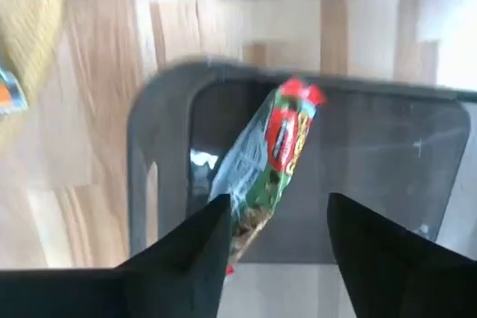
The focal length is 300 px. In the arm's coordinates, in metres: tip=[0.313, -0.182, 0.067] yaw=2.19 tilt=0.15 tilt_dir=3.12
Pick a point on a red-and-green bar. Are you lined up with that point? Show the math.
Red-and-green bar: at (270, 163)
Where the gripper would land: (261, 171)
Offset right in the image ≈ 0.004 m
Offset up in the image ≈ 0.006 m
Image right, in the arm's axes = (cos(yaw), sin(yaw)) = (cos(2.19), sin(2.19)) = (-0.580, 0.814)
Image up, in the arm's axes = (-sin(yaw), cos(yaw)) = (-0.814, -0.580)
Move = offset right × image right + offset up × image up = 0.004 × (-0.580, 0.814) + 0.006 × (-0.814, -0.580) = (-0.007, 0.000) m
New position = tip + move = (0.313, -0.182) + (-0.007, 0.000) = (0.306, -0.182) m
Length of the move = √((-0.007)² + 0.000²) = 0.007 m
Lined up (within 0.02 m)? 0.007 < 0.02, so yes
